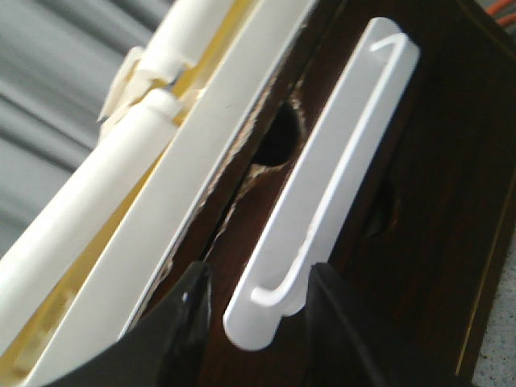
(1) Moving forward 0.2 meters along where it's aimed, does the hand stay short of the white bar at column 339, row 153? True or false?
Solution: false
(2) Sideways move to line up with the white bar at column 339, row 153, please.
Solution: Probably 0.045 meters to the right.
